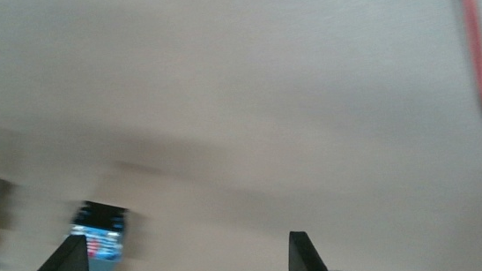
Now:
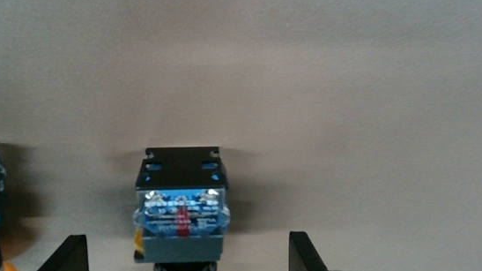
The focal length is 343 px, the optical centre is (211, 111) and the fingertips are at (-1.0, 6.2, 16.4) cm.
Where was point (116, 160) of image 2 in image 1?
[65, 203]
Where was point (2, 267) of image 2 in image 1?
out of view
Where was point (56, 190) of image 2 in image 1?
[23, 214]
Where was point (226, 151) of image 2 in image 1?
[131, 212]
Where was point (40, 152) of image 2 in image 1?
[20, 189]
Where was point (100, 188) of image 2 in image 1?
[49, 218]
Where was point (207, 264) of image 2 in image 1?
out of view
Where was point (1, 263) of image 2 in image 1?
out of view
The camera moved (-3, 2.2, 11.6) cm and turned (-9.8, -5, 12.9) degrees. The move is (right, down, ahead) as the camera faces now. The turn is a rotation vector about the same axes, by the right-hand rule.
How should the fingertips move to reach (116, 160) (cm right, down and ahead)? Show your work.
Same point in image 1: (65, 203)
Lens distortion: small
Corrected for the turn = (65, 203) rotated by (9.8, 5, -12.9) degrees = (120, 166)
Shift in y = 166 - 160 = 6 px, too small to triangulate
Depth: about 14.9 cm
Right of the camera = (x - centre x) * depth / focal length = (116 - 211) * 14.9 / 343 = -4.1 cm
Down from the camera = (y - centre y) * depth / focal length = (160 - 111) * 14.9 / 343 = 2.1 cm
From the fingertips = (right, down, depth) - fingertips = (-4.1, 2.1, 14.9) - (-1.0, 6.2, 16.4) = (-3.1, -4.1, -1.5) cm
Between the fingers? no
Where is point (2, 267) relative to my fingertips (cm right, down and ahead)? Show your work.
Same point in image 1: out of view, so can't triangulate
Depth: about 15.6 cm
Right of the camera: about -9.7 cm
Down from the camera: about 7.2 cm
From the fingertips = (right, down, depth) - fingertips = (-9.7, 7.2, 15.6) - (-1.0, 6.2, 16.4) = (-8.7, 1.0, -0.8) cm
Between the fingers? no
